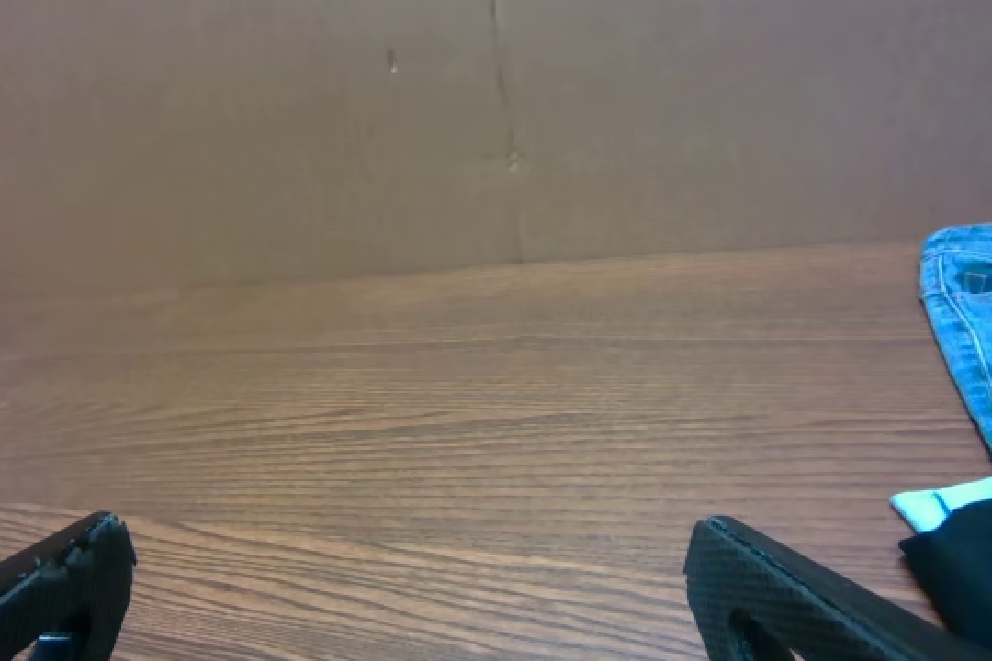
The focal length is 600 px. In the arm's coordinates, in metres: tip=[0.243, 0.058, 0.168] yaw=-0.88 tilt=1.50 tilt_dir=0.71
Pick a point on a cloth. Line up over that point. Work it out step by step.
Cloth: pixel (924, 505)
Going straight down, the gripper lands: below the picture
Error right in the picture ≈ 0.214 m
Error up in the picture ≈ 0.140 m
Picture right, in the arm's axes = (cos(yaw), sin(yaw)) = (cos(-0.88), sin(-0.88)) = (0.637, -0.771)
Picture up, in the arm's axes = (-sin(yaw), cos(yaw)) = (0.771, 0.637)
Move = error right * picture right + error up * picture up = 0.214 * (0.637, -0.771) + 0.140 * (0.771, 0.637) = (0.244, -0.076) m
New position = tip + move = (0.243, 0.058) + (0.244, -0.076) = (0.487, -0.018) m
Length of the move = sqrt(0.244^2 + (-0.076)^2) = 0.256 m
Already lined up (within 0.02 m)? 0.256 >= 0.02, so no
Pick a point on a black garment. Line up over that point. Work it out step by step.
Black garment: pixel (954, 553)
Going straight down, the gripper lands: below the picture
Error right in the picture ≈ 0.194 m
Error up in the picture ≈ 0.102 m
Picture right, in the arm's axes = (cos(yaw), sin(yaw)) = (cos(-0.88), sin(-0.88)) = (0.637, -0.771)
Picture up, in the arm's axes = (-sin(yaw), cos(yaw)) = (0.771, 0.637)
Move = error right * picture right + error up * picture up = 0.194 * (0.637, -0.771) + 0.102 * (0.771, 0.637) = (0.202, -0.085) m
New position = tip + move = (0.243, 0.058) + (0.202, -0.085) = (0.445, -0.027) m
Length of the move = sqrt(0.202^2 + (-0.085)^2) = 0.219 m
Already lined up (within 0.02 m)? 0.219 >= 0.02, so no
